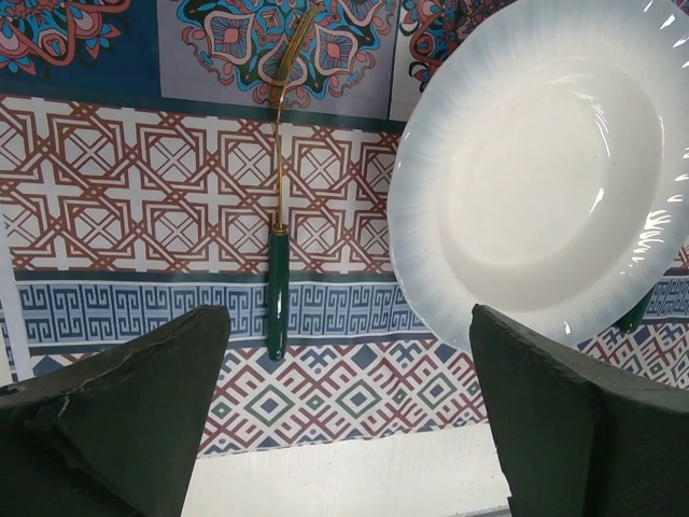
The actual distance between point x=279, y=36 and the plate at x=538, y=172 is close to 170 millimeters.
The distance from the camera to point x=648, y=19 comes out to 206 millimeters.
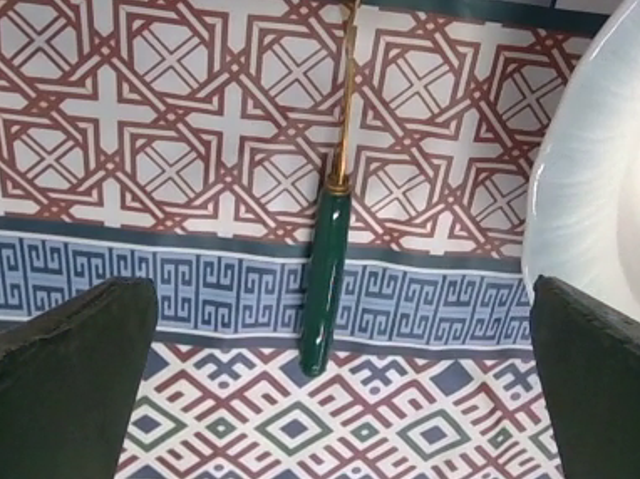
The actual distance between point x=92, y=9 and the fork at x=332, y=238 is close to 103 millimeters.
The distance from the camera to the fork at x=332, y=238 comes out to 224 millimeters.
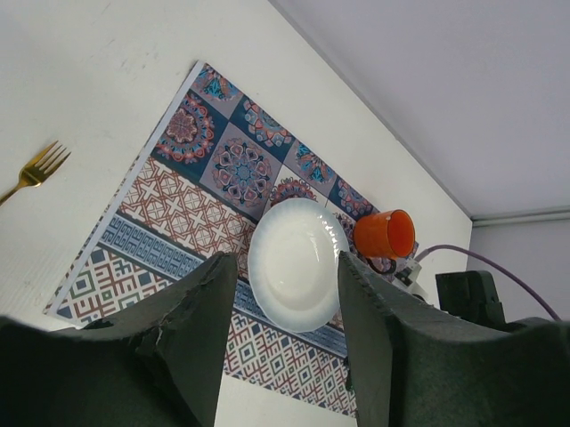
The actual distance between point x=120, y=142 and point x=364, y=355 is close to 436 millimeters.
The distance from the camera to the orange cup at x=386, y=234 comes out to 620 millimeters.
